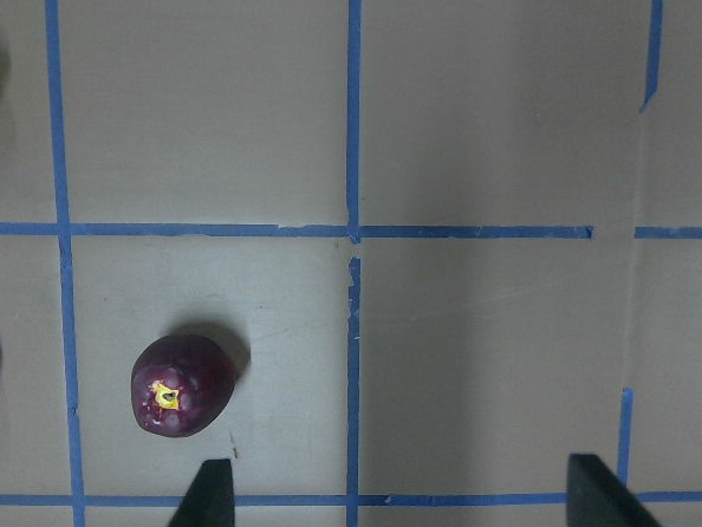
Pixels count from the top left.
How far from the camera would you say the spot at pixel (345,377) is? roughly 46.9 centimeters
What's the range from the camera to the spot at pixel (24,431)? roughly 47.1 centimeters
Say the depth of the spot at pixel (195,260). roughly 45.6 centimeters
